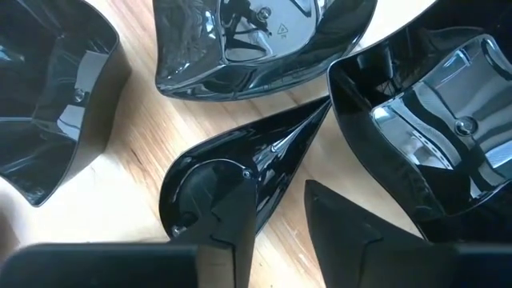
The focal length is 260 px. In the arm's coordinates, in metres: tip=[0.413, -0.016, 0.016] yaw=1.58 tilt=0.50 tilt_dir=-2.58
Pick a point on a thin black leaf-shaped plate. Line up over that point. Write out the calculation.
Thin black leaf-shaped plate: at (257, 152)
Where the gripper would land: (281, 189)
Gap right in the image ≈ -0.009 m
Gap up in the image ≈ 0.016 m
Image right, in the arm's axes = (cos(yaw), sin(yaw)) = (cos(1.58), sin(1.58)) = (-0.009, 1.000)
Image up, in the arm's axes = (-sin(yaw), cos(yaw)) = (-1.000, -0.009)
Move = gap right × image right + gap up × image up = -0.009 × (-0.009, 1.000) + 0.016 × (-1.000, -0.009) = (-0.016, -0.009) m
Target = tip + move = (0.413, -0.016) + (-0.016, -0.009) = (0.397, -0.025) m
Length of the move = √((-0.016)² + (-0.009)²) = 0.018 m
Lined up to begin with (within 0.02 m)? 0.018 < 0.02, so yes
